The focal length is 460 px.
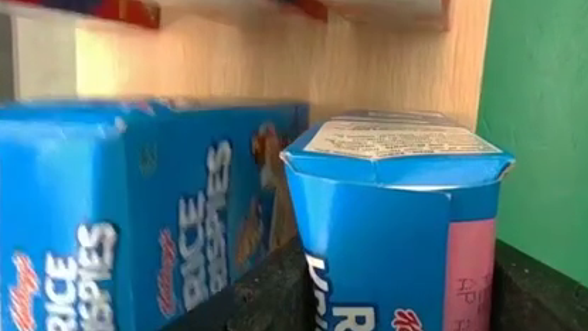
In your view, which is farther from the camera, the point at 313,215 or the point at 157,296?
the point at 157,296

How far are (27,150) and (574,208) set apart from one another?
0.328 metres

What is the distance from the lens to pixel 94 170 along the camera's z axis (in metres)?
0.097

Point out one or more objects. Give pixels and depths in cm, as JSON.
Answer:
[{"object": "blue cereal box", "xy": [391, 276], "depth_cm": 7.8}]

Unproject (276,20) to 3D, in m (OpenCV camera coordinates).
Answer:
(-0.007, -0.063, 0.200)

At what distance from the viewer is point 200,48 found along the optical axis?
220 mm

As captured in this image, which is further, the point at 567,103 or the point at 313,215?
the point at 567,103

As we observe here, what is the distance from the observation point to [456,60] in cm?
18.4

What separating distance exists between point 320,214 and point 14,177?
0.216 ft

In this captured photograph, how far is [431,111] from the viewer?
190mm

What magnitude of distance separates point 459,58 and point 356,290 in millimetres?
136

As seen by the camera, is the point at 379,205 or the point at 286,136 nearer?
the point at 379,205

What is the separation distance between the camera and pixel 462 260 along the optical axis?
7.6 cm

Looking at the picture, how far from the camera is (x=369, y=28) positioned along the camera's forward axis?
0.193 meters

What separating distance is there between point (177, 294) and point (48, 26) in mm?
1536

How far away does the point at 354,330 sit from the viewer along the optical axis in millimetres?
80

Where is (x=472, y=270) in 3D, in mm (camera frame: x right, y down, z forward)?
(31, 18, 77)

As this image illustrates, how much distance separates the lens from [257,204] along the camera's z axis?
0.526 feet
